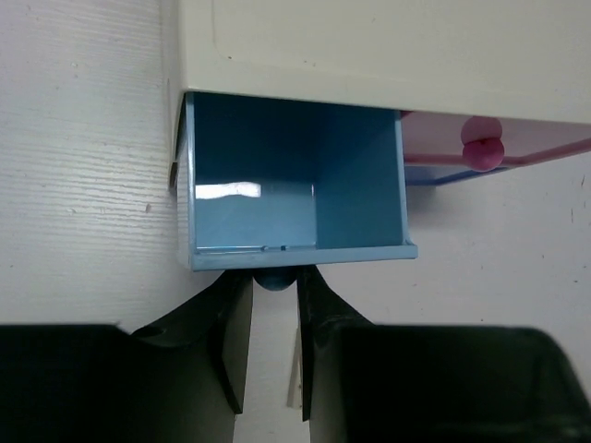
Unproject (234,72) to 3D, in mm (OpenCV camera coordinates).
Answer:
(-15, -42, 100)

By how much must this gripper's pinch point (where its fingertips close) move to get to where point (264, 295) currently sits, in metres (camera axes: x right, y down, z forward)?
(-0.012, 0.034, 0.112)

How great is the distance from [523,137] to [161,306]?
229mm

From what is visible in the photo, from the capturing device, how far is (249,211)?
0.626 ft

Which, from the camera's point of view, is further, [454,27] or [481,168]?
[481,168]

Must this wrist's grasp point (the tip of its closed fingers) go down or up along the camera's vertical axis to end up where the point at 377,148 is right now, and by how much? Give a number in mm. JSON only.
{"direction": "up", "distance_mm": 47}

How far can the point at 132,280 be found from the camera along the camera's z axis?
233mm

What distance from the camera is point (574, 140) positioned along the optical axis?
188mm

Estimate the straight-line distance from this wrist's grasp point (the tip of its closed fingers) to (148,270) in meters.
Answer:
0.12

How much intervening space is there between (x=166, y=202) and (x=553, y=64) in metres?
0.22

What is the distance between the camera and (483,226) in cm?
33.9

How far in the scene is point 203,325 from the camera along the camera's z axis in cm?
7.8

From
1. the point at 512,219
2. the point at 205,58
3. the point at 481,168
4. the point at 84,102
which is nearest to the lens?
the point at 205,58

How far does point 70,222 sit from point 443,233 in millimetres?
291

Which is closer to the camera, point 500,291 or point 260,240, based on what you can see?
point 260,240

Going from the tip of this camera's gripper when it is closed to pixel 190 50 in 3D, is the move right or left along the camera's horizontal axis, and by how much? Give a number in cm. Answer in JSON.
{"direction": "left", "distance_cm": 2.1}

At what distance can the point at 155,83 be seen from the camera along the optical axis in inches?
9.87

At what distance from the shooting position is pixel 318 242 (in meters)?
0.20

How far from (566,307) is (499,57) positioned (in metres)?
0.34

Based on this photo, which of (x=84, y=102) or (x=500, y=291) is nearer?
(x=84, y=102)

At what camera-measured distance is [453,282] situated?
1.051 feet

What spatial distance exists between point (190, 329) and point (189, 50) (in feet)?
0.24

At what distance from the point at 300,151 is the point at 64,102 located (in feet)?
0.52

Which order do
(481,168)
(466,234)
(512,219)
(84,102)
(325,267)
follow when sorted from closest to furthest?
(481,168)
(84,102)
(325,267)
(466,234)
(512,219)

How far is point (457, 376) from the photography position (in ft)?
0.10

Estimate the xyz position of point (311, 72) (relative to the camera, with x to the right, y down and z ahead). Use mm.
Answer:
(7, -46, 109)

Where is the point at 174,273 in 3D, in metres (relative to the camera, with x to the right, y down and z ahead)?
(-0.077, 0.032, 0.242)
